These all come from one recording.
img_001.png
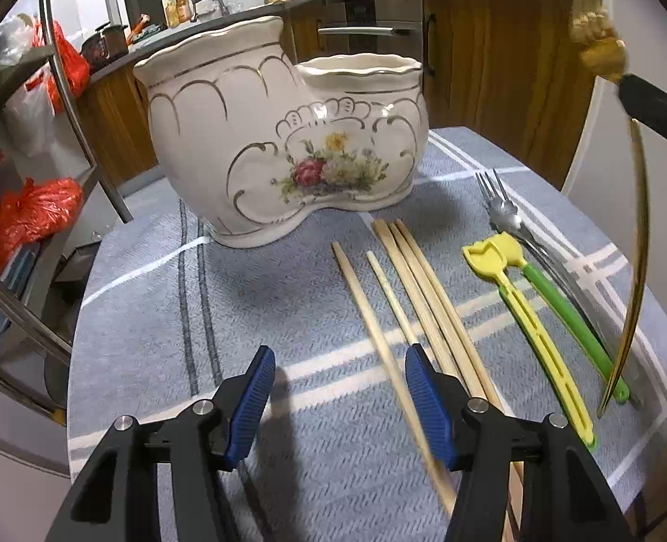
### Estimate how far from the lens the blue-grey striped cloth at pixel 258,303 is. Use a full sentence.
The camera's distance to the blue-grey striped cloth at pixel 258,303 comes out to 15.2 centimetres.

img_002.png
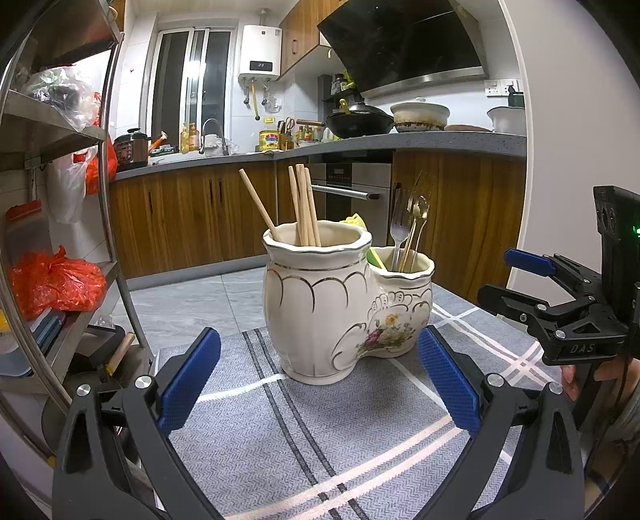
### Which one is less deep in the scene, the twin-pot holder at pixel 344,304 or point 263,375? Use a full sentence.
In this photo, of the twin-pot holder at pixel 344,304 and point 263,375, the one closer to the camera is the twin-pot holder at pixel 344,304.

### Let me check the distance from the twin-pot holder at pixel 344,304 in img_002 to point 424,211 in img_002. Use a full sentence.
The straight-line distance between the twin-pot holder at pixel 344,304 in img_002 and point 424,211 in img_002 is 16.2 centimetres.

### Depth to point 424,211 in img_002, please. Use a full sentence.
Point 424,211 in img_002 is at a depth of 25.9 centimetres.

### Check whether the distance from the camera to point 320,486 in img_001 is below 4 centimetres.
No

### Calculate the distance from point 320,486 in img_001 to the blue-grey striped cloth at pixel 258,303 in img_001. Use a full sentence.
The estimated distance from the blue-grey striped cloth at pixel 258,303 in img_001 to point 320,486 in img_001 is 9.9 centimetres.

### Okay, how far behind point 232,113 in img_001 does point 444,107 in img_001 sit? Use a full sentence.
Point 444,107 in img_001 is farther from the camera than point 232,113 in img_001 by 39.9 centimetres.

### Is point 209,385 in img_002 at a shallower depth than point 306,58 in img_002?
Yes

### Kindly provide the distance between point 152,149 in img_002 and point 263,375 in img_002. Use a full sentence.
distance from point 152,149 in img_002 to point 263,375 in img_002 is roughly 212.5 centimetres

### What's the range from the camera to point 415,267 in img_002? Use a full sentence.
Point 415,267 in img_002 is at a depth of 25.1 centimetres.

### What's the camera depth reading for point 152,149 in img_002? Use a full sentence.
Point 152,149 in img_002 is at a depth of 153.4 centimetres.

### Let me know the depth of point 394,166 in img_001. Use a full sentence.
Looking through the camera, point 394,166 in img_001 is about 15.9 centimetres away.

